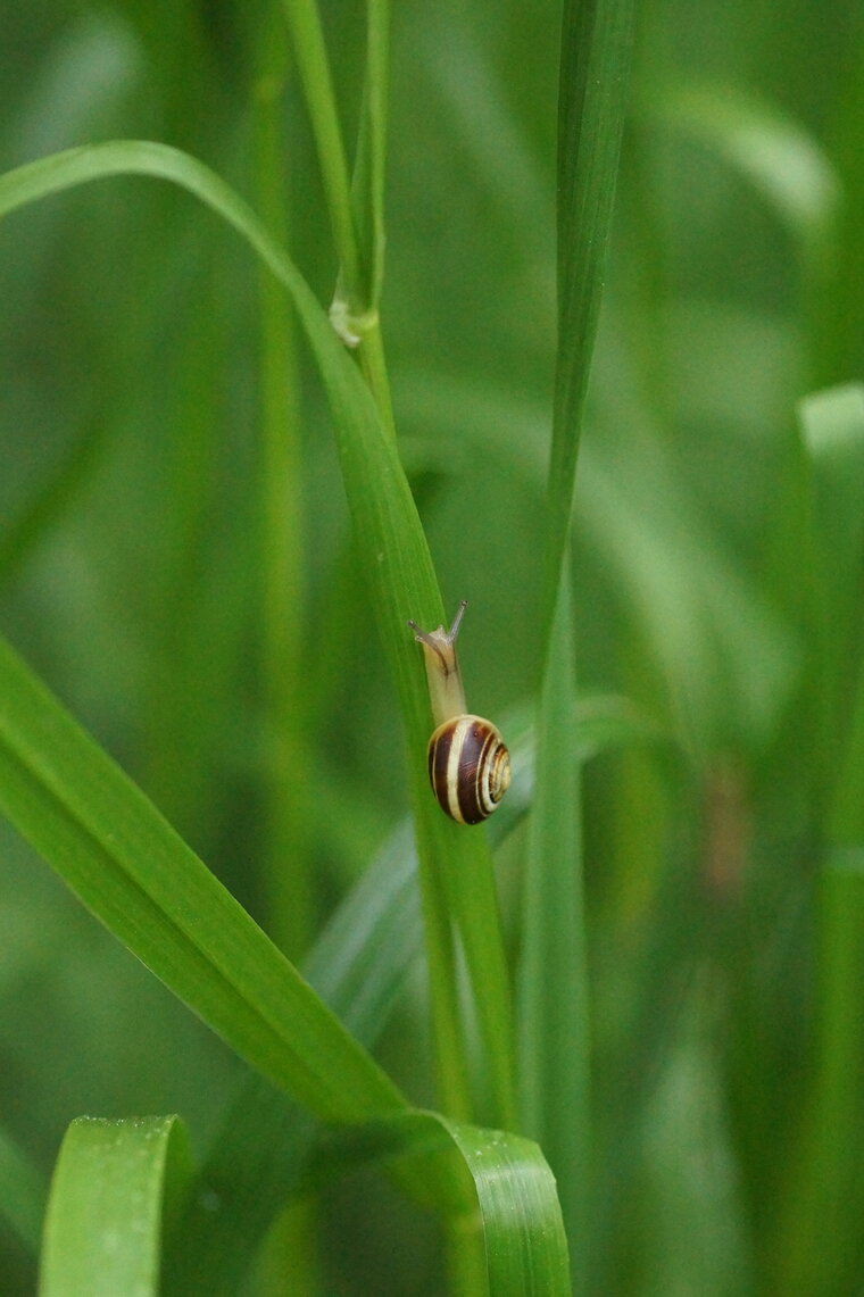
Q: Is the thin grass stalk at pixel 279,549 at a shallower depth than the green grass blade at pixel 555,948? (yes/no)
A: no
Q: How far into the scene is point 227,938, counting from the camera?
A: approx. 23.0 centimeters
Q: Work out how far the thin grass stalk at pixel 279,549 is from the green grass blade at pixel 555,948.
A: approx. 11.9 centimeters
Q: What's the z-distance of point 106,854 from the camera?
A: approx. 22.5 centimeters
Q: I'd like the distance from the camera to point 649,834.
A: approx. 43.8 centimeters
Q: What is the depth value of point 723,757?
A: approx. 37.7 centimeters
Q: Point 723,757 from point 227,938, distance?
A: approx. 17.2 centimeters
